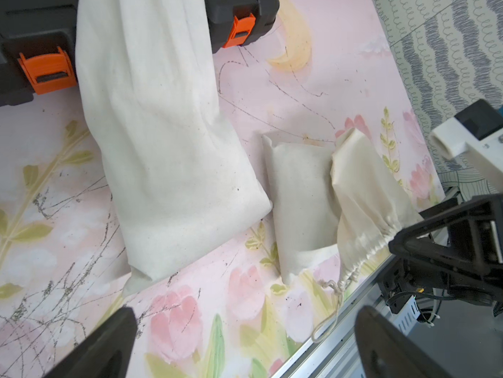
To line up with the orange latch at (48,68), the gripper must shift left.
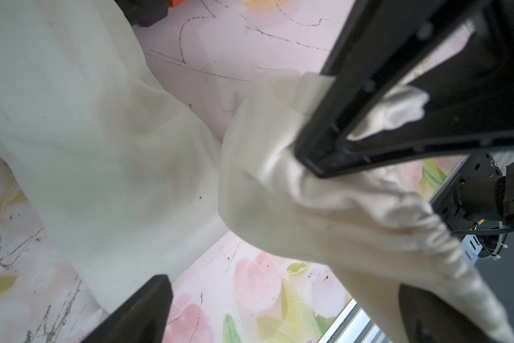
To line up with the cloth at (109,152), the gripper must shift left.
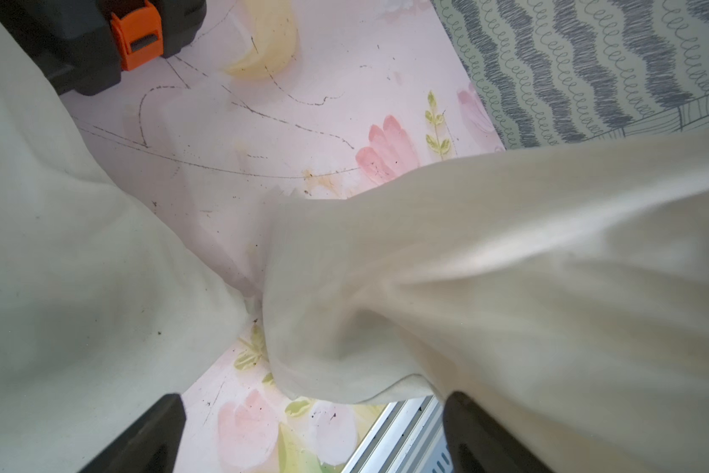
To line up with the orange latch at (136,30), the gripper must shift left.
